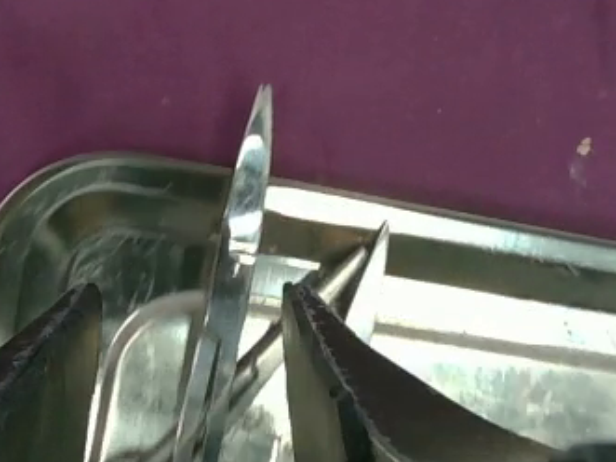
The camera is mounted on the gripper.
Operator: Sideways distance, fingertips to the small shiny rectangular steel tray at (575,341)?
1) right 10.5 centimeters 2) left 10.5 centimeters
Robot: 1
Operator: Need depth of the small shiny rectangular steel tray at (575,341) from the camera.
1) 20.3 centimeters 2) 11.9 centimeters
Robot: 1
